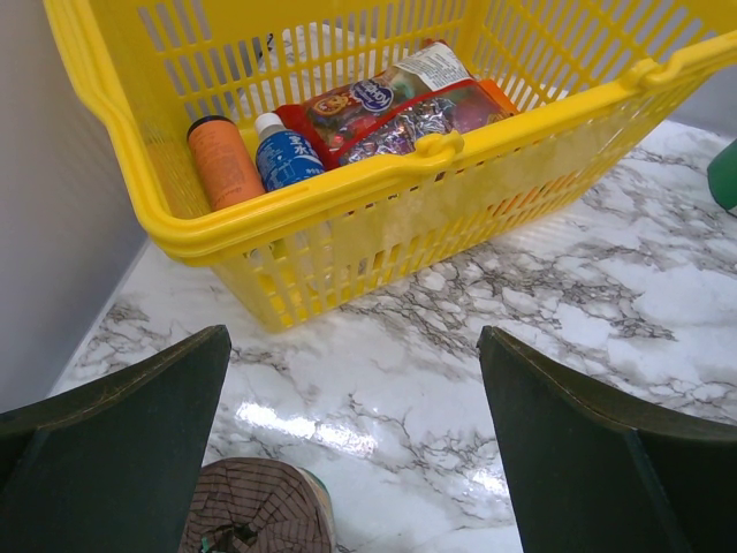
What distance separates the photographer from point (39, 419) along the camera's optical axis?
7.5 cm

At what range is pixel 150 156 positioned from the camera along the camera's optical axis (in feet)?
0.744

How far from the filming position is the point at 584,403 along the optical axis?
0.084 meters

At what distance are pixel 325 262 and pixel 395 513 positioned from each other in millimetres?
219

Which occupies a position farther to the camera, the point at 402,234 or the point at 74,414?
the point at 402,234

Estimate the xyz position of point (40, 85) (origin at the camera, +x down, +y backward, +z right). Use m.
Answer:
(-0.151, -0.343, -0.254)

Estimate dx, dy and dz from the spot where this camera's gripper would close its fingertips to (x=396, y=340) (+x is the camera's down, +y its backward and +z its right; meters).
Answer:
(0.038, -0.288, 0.031)

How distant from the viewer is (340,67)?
0.535 meters

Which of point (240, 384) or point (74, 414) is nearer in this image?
point (74, 414)

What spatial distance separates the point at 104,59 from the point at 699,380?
1.829ft

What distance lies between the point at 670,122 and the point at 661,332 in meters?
0.320

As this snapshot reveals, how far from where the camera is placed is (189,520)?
10.24 inches

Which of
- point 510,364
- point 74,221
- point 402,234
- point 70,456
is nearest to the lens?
point 70,456

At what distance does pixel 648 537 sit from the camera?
0.065 meters

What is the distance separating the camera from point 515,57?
0.522 metres

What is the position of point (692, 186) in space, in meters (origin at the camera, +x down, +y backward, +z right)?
(-0.119, -0.555, 0.400)

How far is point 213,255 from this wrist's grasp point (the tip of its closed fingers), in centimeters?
10.0

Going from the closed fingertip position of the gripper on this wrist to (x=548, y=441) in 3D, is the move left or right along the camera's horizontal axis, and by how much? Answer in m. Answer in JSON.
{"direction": "right", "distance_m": 0.044}

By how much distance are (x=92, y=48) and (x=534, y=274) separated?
42.2 cm

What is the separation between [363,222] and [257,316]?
13.2cm

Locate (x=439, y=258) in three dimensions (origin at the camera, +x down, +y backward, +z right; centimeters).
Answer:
(-2.4, -46.1, 6.9)

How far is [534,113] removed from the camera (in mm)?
256

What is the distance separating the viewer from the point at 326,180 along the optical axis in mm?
214

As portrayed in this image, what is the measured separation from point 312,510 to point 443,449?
0.536 ft

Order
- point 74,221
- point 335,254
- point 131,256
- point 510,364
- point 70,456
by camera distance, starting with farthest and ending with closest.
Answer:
point 131,256 → point 74,221 → point 335,254 → point 510,364 → point 70,456

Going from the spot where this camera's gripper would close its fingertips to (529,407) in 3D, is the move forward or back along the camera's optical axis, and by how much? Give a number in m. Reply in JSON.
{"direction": "back", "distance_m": 0.044}

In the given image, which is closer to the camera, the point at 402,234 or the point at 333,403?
the point at 402,234
